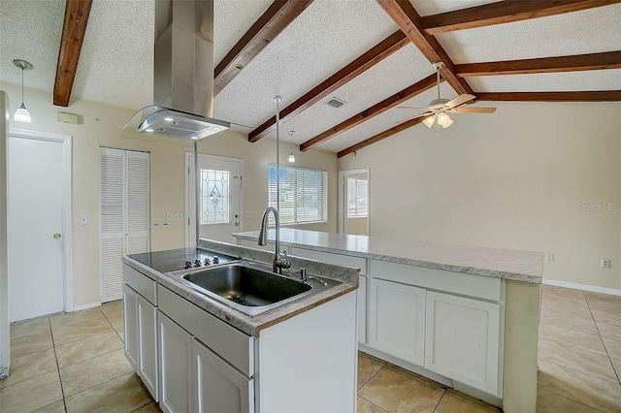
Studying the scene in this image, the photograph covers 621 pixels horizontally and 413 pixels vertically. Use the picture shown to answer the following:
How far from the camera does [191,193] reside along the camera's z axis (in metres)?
4.25

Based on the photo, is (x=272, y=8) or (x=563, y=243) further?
(x=563, y=243)

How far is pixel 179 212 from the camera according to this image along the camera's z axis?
13.5 feet

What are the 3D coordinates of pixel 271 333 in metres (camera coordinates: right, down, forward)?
(-0.14, 0.45, 1.00)

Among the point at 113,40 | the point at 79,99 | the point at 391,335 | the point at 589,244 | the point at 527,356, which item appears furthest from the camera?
the point at 589,244

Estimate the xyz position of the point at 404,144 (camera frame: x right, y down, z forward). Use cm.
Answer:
(196, -129, 584)

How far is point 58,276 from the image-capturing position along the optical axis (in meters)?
3.21

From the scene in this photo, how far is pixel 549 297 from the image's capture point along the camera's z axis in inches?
150

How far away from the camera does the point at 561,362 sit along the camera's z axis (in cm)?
229

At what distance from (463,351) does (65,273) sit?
4.07 m

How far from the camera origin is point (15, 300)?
2.96m

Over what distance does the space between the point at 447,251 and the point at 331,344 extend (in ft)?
4.47

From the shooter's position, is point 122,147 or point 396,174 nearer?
point 122,147

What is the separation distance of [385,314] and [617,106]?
15.1ft

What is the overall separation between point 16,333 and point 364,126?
5571 millimetres

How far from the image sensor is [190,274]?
1590 millimetres

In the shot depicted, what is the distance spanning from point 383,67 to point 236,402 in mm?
3788

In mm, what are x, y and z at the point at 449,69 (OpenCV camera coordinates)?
(1744, -1720, 3496)

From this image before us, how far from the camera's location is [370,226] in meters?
6.39

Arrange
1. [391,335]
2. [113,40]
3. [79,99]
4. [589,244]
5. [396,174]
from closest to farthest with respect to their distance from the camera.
1. [391,335]
2. [113,40]
3. [79,99]
4. [589,244]
5. [396,174]

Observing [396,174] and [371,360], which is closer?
[371,360]

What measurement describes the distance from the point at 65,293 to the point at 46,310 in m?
0.23

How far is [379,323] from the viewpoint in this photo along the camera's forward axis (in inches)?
85.0
